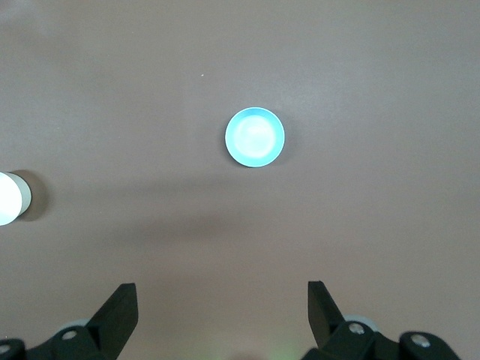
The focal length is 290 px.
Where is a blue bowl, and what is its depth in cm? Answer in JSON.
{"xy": [255, 137], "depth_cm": 62.8}
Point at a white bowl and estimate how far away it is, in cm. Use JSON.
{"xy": [9, 198], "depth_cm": 60.5}
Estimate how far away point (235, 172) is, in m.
0.648
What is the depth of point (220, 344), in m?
0.716
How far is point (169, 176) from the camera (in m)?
0.653
